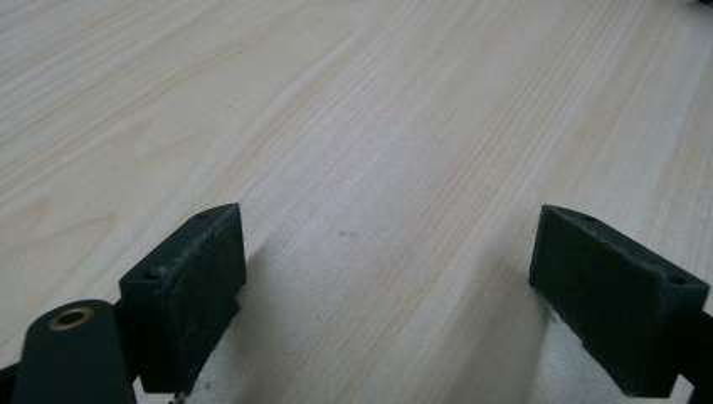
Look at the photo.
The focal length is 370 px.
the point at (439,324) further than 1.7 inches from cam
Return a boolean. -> True
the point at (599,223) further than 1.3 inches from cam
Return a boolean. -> True
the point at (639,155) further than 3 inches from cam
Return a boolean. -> True
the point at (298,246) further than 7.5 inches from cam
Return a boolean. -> False
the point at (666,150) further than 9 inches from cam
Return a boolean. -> False
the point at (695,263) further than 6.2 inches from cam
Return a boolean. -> False
